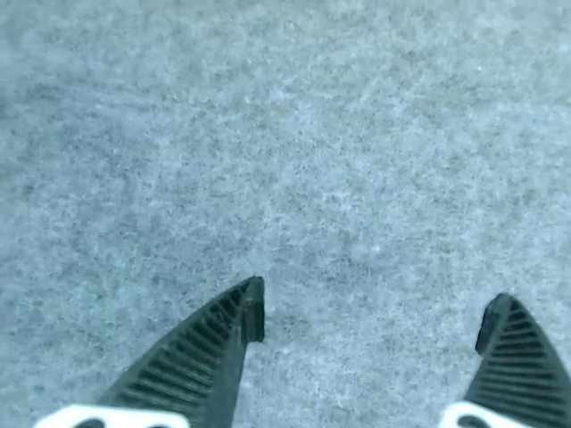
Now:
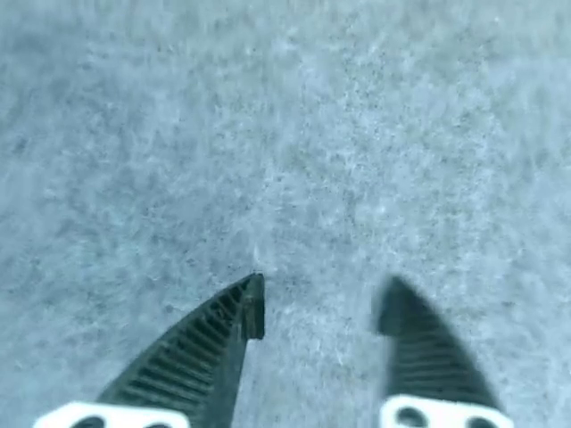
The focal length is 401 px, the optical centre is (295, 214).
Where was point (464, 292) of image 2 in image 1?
[461, 330]
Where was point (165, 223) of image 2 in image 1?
[167, 264]
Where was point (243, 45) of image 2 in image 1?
[242, 95]
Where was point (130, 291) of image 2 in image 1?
[130, 332]
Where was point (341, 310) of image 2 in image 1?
[339, 350]
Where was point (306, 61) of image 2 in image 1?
[302, 109]
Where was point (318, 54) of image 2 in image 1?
[313, 103]
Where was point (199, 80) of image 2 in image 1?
[201, 127]
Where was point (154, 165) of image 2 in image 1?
[156, 208]
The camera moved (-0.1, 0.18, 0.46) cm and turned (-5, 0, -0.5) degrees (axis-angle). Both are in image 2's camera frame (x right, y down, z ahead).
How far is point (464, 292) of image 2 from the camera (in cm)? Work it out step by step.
In image 1: (461, 330)
Lens distortion: small
Without the rotation = (461, 330) rotated by (5, 0, 0.5) degrees = (457, 294)
Parallax in x = 457 − 464 = -7 px, too small to triangulate
Estimated depth ≈ 14.7 cm
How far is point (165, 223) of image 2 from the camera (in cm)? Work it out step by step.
In image 1: (167, 264)
Lens distortion: small
Without the rotation = (167, 264) rotated by (5, 0, 0.5) degrees = (168, 228)
Parallax in y = 228 − 223 = 5 px, too small to triangulate
Estimated depth ≈ 15.0 cm
